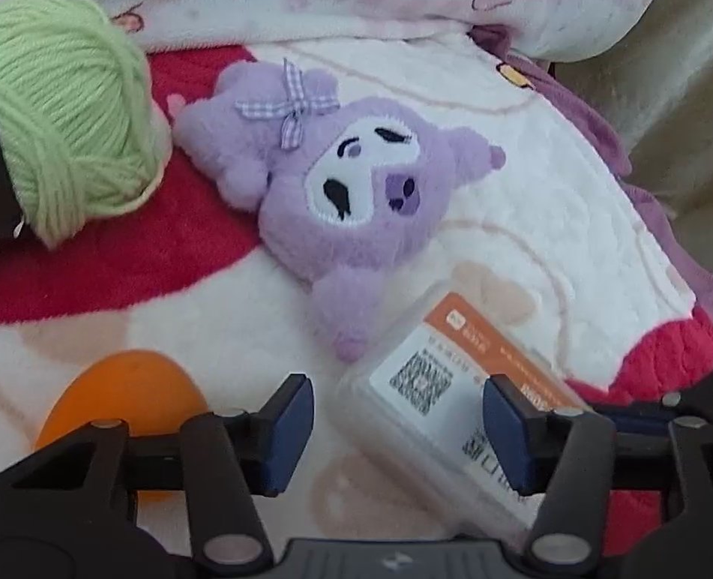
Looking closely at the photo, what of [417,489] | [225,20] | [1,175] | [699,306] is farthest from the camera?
[699,306]

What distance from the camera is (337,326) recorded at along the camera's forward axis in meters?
0.17

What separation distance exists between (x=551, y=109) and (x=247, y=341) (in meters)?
0.23

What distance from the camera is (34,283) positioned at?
0.16 metres

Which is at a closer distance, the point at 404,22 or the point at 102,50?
the point at 102,50

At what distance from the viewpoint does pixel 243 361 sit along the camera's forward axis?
0.572 feet

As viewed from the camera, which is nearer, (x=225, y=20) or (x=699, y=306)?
(x=225, y=20)

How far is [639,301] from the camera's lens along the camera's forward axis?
0.814 ft

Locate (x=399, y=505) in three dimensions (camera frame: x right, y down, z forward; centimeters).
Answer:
(1.3, 7.0, 17.2)

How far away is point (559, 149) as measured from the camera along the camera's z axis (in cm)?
28.4

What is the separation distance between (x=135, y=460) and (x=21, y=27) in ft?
0.37

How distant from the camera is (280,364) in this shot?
0.587 ft

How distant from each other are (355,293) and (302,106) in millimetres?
69

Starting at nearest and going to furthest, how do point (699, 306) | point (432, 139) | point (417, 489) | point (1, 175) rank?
point (1, 175) → point (417, 489) → point (432, 139) → point (699, 306)

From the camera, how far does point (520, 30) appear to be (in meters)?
0.32

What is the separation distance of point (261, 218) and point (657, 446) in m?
0.14

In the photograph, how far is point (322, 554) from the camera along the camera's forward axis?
6.1cm

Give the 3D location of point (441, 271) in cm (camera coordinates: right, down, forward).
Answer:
(3.4, -0.7, 21.9)

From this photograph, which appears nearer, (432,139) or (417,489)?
(417,489)

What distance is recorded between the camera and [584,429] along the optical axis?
0.310ft

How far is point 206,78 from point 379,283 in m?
0.12

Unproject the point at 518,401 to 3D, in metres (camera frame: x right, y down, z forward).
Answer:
(0.036, 0.025, 0.120)

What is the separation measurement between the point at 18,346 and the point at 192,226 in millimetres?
73
